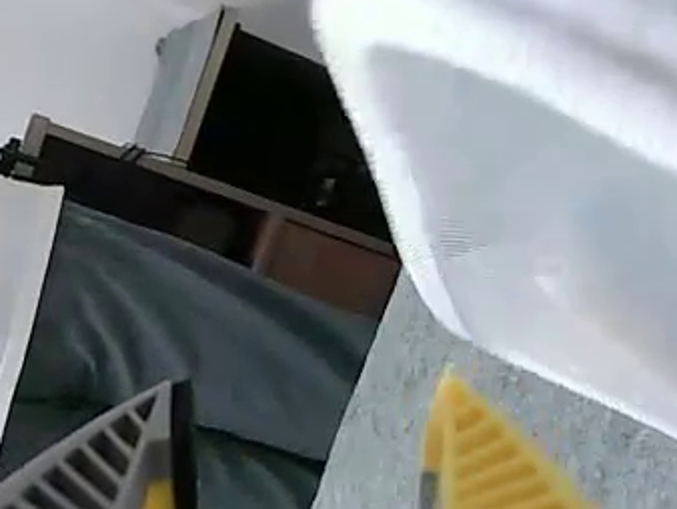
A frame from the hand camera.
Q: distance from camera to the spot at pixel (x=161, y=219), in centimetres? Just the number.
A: 135.0
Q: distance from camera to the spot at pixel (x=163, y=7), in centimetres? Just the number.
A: 199.0
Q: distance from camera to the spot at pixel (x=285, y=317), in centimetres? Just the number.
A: 96.1
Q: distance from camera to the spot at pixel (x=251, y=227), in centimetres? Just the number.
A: 133.6
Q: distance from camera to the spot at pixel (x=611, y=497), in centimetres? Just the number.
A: 35.2
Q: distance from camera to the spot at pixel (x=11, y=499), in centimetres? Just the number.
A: 10.2
